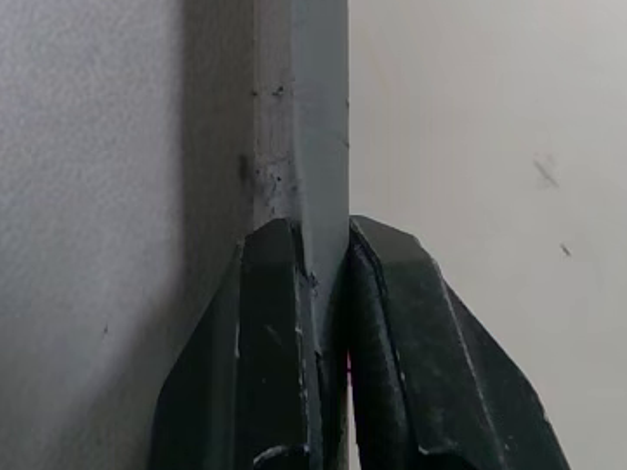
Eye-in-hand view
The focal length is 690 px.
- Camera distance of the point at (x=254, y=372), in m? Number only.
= 0.066
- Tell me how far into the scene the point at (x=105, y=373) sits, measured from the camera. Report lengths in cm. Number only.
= 9.1
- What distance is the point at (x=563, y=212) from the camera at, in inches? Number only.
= 4.7
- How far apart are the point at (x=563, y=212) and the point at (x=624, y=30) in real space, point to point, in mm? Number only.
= 33
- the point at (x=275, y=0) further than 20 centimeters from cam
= Nope.
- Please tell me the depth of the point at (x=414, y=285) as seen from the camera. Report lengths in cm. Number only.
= 7.6
